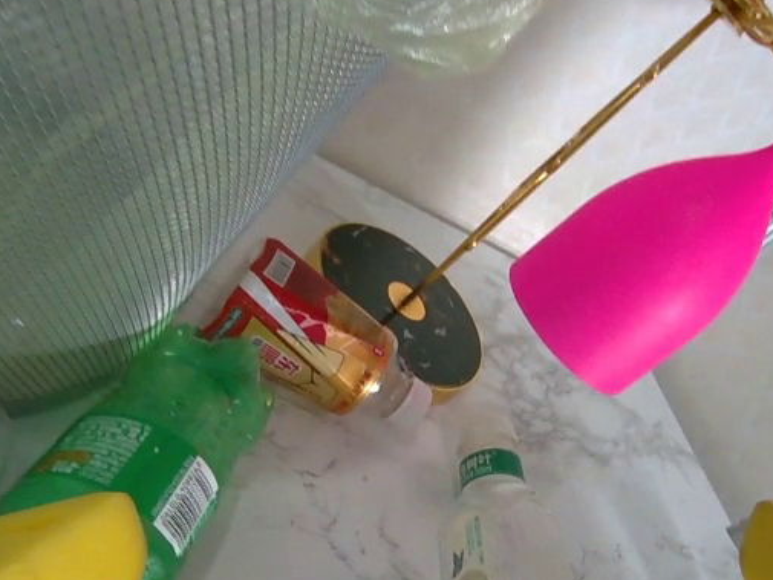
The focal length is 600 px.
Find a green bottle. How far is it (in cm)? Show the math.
Pixel: (147, 436)
Endpoints: (92, 407), (221, 497)
Size in pixels = sqrt((221 - 92)^2 + (497 - 407)^2) = 157 px
True size: about 5.6 cm
Depth = focal length * true size / size in pixels = 600 * 5.6 / 157 = 21.4 cm
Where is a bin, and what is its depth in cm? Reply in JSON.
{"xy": [103, 132], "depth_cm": 13.7}
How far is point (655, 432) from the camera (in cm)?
68.2
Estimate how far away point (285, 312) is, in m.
0.299
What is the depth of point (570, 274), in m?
0.255
